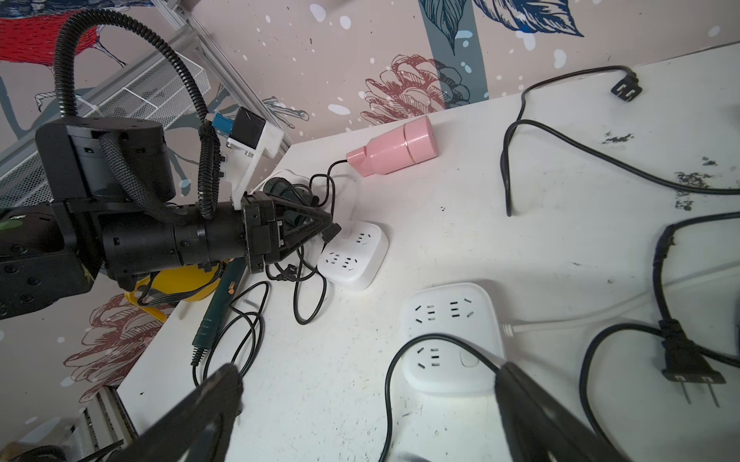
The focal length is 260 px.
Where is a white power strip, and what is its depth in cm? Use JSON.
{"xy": [353, 255], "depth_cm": 38.3}
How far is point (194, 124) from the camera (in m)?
0.69
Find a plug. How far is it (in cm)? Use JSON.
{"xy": [625, 89], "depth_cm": 33.5}
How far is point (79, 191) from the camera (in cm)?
19.4
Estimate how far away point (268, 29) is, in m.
0.60
